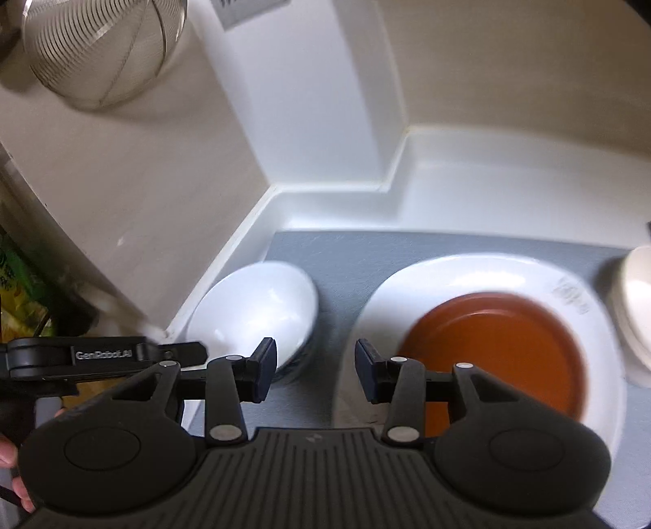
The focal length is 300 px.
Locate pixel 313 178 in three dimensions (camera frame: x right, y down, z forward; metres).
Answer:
(-0.011, -0.110, 0.332)

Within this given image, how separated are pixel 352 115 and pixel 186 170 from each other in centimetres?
16.4

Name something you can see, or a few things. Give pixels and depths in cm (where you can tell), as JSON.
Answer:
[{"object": "white bowl", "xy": [261, 305]}, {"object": "large white plate", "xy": [468, 273], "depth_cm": 22.7}, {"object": "brown plate", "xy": [501, 350], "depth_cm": 19.7}, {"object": "grey mat", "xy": [346, 261], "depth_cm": 30.9}, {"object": "wire strainer", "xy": [102, 49]}]

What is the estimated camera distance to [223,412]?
0.065m

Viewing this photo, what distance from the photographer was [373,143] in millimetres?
273

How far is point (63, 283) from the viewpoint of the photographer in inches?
14.00

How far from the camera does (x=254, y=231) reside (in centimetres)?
33.0

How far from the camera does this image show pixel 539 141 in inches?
11.45

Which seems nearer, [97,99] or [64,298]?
[97,99]

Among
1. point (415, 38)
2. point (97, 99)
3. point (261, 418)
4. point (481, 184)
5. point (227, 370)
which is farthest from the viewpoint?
point (481, 184)

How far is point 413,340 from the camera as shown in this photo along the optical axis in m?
0.220

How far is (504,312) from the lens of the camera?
210 millimetres

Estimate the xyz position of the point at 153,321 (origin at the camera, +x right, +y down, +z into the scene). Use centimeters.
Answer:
(-15.7, 4.1, 25.0)

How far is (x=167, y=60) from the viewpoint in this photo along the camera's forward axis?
18.7 cm

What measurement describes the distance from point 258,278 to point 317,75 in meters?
0.192

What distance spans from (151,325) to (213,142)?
19.3 cm

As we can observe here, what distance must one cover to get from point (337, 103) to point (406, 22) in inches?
6.32

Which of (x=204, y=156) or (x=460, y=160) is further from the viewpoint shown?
(x=460, y=160)
